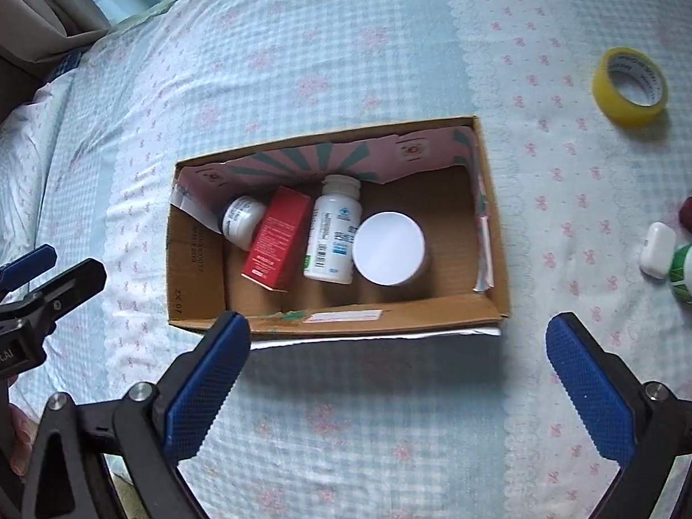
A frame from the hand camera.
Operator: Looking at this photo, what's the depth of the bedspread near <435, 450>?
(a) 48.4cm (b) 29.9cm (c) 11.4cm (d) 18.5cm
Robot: (b)
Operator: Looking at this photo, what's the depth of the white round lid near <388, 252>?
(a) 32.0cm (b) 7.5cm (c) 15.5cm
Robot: (a)
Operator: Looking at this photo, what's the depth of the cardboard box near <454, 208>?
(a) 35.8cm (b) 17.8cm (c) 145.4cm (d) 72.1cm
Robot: (a)
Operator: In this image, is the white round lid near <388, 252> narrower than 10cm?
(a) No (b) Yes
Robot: (b)
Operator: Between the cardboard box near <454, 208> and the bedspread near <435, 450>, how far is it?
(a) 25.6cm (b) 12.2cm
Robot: (a)
